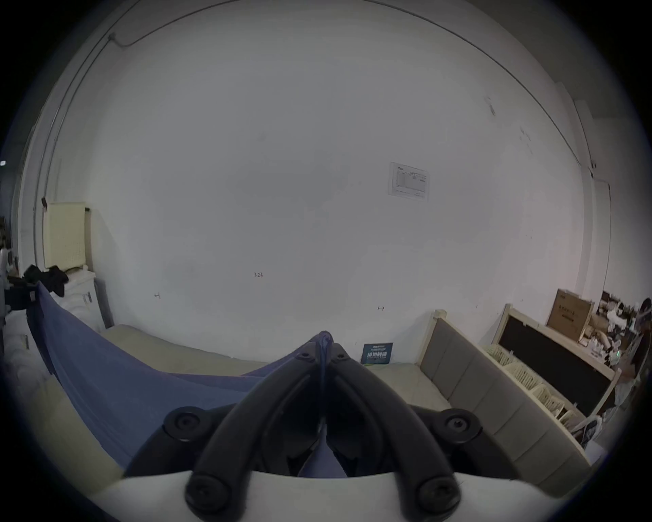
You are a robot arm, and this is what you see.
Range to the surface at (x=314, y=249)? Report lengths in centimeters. approx. 84.7 centimeters
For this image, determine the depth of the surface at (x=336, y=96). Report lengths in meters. approx. 0.699 meters
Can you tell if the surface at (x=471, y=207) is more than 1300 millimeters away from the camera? nope
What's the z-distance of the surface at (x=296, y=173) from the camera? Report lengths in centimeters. approx. 77.1 centimeters
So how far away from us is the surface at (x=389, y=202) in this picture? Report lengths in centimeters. approx. 83.2 centimeters
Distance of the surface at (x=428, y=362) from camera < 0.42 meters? nope
